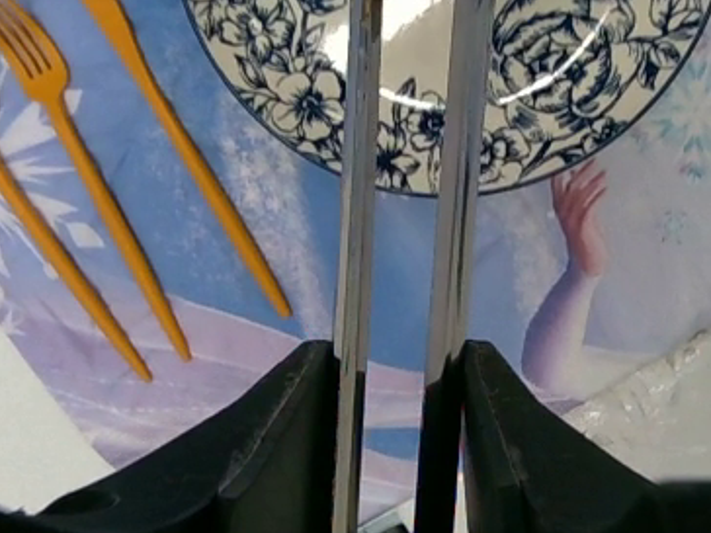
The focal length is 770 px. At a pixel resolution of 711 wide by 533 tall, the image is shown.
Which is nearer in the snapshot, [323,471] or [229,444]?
[229,444]

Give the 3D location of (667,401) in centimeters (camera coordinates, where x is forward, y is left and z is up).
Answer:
(34.1, -14.4, -6.2)

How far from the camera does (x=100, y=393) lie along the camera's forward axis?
379 mm

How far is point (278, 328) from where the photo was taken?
1.179ft

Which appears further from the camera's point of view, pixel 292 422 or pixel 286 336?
pixel 286 336

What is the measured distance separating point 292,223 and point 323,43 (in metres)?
0.079

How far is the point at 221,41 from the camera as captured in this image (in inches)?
12.36

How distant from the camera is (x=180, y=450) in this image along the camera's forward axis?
3.64 inches

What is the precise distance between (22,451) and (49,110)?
170 mm

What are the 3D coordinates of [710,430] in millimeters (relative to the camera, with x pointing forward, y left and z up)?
(341, -165, -77)

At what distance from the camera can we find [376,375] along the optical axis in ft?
1.169

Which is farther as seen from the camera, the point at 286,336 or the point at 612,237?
the point at 286,336

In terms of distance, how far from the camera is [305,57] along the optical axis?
0.322 metres

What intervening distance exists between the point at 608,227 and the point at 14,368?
0.288 metres

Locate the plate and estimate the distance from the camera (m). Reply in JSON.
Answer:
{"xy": [249, 40], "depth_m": 0.318}

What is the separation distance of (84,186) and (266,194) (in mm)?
83

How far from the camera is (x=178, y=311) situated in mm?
364

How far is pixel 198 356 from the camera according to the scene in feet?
1.207
